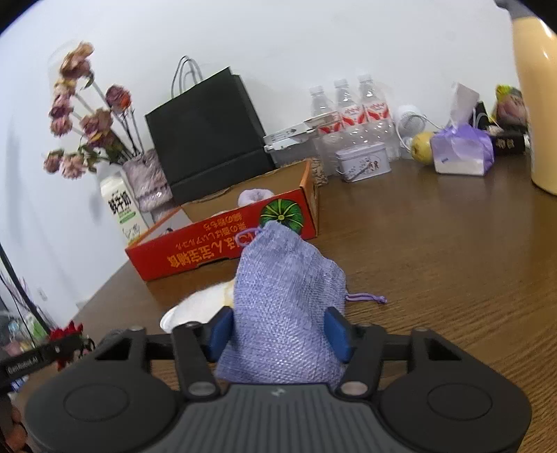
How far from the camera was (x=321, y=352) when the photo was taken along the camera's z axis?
109 millimetres

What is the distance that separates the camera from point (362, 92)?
1.669ft

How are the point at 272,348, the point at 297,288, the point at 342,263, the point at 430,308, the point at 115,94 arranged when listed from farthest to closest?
the point at 115,94 → the point at 342,263 → the point at 430,308 → the point at 297,288 → the point at 272,348

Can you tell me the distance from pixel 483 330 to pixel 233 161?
0.532 metres

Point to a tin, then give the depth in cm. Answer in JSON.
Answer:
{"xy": [362, 162], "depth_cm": 48.2}

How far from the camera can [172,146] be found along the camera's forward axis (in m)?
0.533

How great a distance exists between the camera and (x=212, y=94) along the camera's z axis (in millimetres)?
466

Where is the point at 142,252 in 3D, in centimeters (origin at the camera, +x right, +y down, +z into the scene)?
(-22.5, 0.1, 38.7)

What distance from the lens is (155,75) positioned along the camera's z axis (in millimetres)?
538

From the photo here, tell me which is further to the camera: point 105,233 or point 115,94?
point 105,233

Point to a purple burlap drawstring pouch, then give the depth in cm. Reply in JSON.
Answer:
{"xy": [282, 296], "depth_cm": 12.9}

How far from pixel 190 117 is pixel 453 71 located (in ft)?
2.239

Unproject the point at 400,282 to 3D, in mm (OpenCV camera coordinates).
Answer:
(104, 26, 204)

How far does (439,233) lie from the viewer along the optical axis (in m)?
0.241

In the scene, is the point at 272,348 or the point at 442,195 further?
the point at 442,195

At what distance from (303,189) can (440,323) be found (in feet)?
0.715

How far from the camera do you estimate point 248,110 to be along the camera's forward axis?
48.1 cm

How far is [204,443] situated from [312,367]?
7.2 centimetres

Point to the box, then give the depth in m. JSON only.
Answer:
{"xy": [216, 247], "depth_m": 0.363}

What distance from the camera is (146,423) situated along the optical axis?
4.0 centimetres
